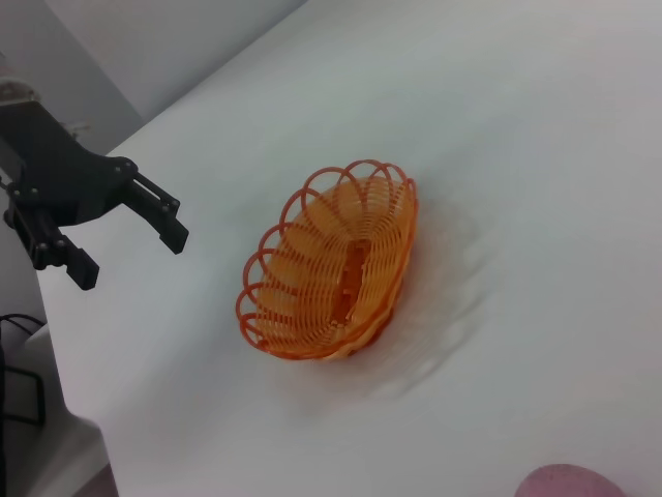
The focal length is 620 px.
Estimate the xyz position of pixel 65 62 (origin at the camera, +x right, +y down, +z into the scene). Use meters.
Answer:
(-0.387, -0.266, 0.900)

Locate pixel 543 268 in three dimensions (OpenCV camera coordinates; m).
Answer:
(0.135, 0.012, 0.413)

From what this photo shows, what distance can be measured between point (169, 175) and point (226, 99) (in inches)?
5.07

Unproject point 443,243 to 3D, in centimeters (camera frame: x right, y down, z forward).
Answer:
(7.8, -0.5, 46.4)

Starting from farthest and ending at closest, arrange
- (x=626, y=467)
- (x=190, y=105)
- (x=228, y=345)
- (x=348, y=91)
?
(x=190, y=105)
(x=348, y=91)
(x=228, y=345)
(x=626, y=467)

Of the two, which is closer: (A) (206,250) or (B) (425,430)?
(B) (425,430)

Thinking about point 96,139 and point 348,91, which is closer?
point 348,91

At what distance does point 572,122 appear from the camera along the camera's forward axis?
479mm

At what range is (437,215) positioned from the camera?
0.483m

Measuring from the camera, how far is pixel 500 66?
1.838 ft

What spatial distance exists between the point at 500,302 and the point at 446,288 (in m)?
0.041

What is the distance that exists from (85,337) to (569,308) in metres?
0.443

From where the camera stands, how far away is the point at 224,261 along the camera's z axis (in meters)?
0.572

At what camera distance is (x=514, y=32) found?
0.584 metres

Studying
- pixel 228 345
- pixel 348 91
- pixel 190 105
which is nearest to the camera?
pixel 228 345

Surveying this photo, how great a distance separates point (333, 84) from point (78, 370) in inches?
15.07

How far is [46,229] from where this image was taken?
397 mm

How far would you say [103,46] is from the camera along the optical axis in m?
0.771

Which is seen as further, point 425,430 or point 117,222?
point 117,222

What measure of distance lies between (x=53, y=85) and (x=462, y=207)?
0.699m

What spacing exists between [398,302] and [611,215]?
153 millimetres

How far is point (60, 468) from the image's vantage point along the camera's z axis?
33.66 inches

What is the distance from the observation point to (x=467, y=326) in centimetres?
41.2
